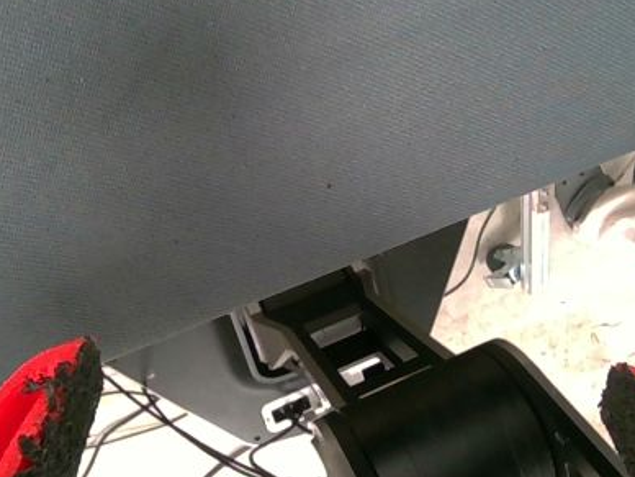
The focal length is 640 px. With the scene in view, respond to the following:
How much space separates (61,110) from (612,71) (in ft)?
0.491

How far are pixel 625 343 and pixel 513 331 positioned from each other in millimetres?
353

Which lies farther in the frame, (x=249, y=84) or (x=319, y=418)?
(x=319, y=418)

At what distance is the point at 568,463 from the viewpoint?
45.4 centimetres

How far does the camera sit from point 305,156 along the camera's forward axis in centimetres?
16.2

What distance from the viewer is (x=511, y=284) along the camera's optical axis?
52.58 inches

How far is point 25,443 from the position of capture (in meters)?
0.072

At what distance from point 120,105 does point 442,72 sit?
0.082m

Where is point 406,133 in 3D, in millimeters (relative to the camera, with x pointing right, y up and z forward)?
(24, 28, 169)

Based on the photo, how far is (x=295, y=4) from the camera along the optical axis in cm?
14.4

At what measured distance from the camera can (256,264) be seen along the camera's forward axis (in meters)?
0.171

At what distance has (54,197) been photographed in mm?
145

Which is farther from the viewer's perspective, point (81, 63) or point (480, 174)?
point (480, 174)

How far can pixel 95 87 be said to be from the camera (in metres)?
0.138

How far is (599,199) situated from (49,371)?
1.294 metres

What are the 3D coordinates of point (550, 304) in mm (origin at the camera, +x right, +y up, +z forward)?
(509, -143, 1411)

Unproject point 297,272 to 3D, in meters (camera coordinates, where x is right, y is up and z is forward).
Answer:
(-0.006, -0.009, 0.176)

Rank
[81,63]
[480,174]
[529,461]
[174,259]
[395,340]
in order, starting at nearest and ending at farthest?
1. [81,63]
2. [174,259]
3. [480,174]
4. [529,461]
5. [395,340]

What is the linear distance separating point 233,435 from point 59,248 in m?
0.855

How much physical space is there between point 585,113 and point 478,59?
0.137ft

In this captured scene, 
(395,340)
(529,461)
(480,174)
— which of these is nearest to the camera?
(480,174)

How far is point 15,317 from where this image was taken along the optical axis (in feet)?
0.505
